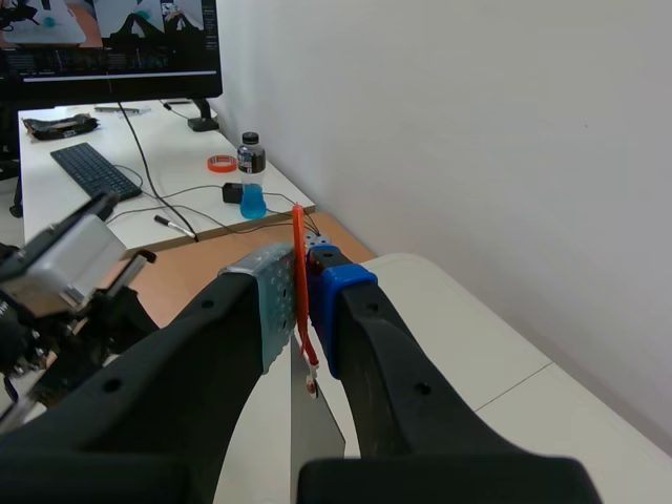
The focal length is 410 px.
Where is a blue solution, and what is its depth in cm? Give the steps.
Pixel: (253, 205)
Edges: (253, 184), (253, 217)
Size in pixels = 217 - 184 = 33 px
Physical size ≈ 8.7 cm
Distance from the camera = focal length * physical size / size in pixels = 410 * 8.7 / 33 = 108.1 cm
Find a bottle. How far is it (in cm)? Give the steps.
Pixel: (250, 152)
Edges: (251, 132), (252, 217)
Size in pixels = sqrt((252 - 251)^2 + (217 - 132)^2) = 85 px
Physical size ≈ 22.0 cm
Distance from the camera = focal length * physical size / size in pixels = 410 * 22.0 / 85 = 106.1 cm
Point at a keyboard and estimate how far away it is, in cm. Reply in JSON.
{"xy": [97, 175], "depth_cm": 114.6}
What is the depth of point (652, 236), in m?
0.511
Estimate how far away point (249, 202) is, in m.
1.065
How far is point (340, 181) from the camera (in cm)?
106.2
